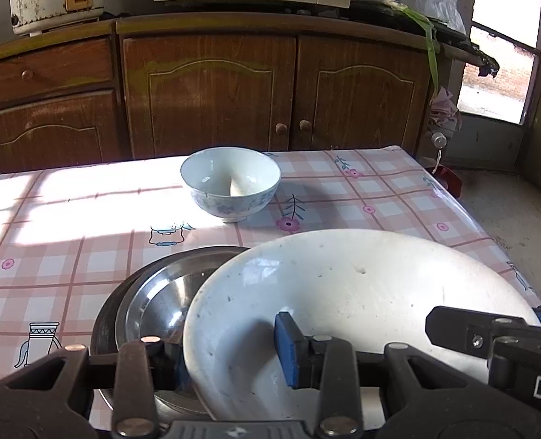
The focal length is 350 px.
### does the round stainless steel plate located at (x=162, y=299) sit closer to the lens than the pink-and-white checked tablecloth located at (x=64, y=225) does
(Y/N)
Y

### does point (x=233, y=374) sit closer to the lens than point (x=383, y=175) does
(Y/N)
Y

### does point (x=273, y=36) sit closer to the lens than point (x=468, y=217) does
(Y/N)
N

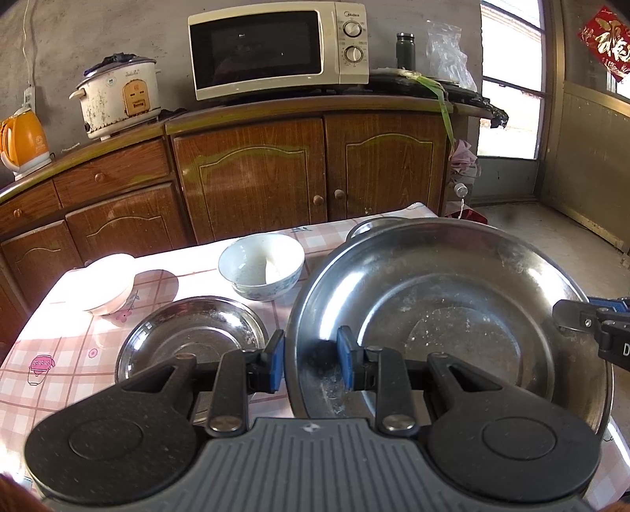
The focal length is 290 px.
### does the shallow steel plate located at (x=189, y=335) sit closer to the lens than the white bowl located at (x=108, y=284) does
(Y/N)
Y

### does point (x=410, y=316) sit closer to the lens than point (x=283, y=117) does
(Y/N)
Y

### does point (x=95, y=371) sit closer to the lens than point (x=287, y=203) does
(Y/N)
Y

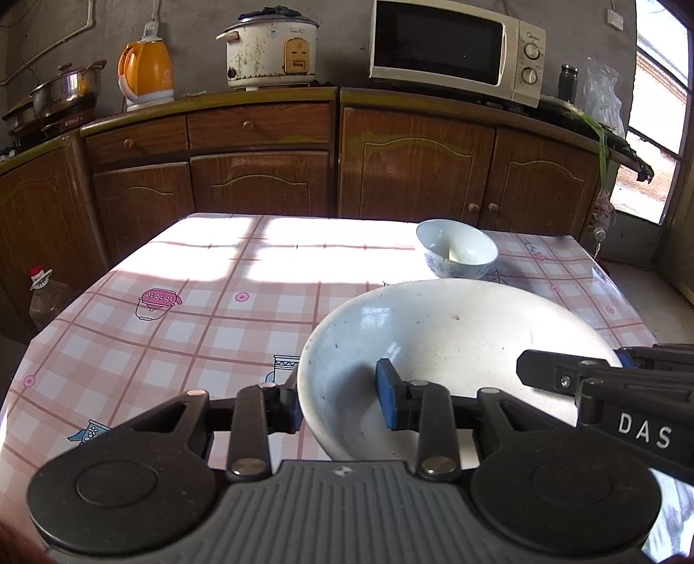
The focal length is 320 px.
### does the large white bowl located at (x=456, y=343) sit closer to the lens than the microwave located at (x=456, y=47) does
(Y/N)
Y

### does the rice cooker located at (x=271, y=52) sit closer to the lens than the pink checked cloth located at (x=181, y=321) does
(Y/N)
N

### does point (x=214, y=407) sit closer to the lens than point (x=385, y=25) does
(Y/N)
Y

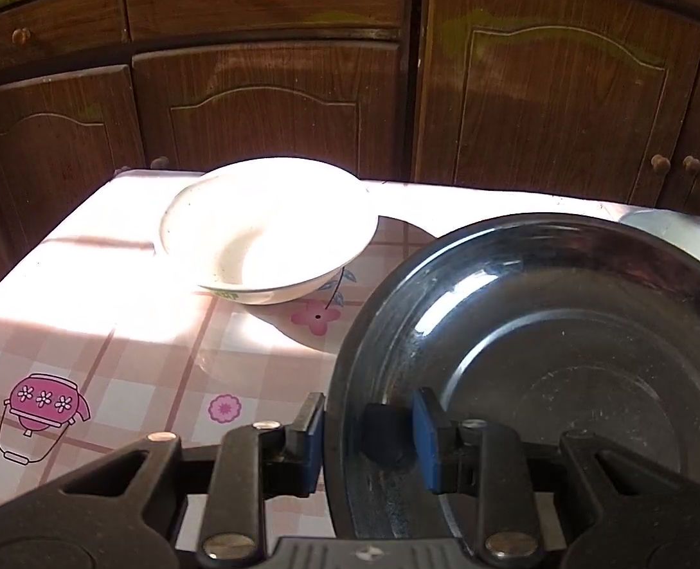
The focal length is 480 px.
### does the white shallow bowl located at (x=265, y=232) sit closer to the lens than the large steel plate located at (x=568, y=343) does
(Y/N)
N

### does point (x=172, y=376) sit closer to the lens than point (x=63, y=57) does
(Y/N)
Y

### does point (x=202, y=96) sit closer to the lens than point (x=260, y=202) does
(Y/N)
N

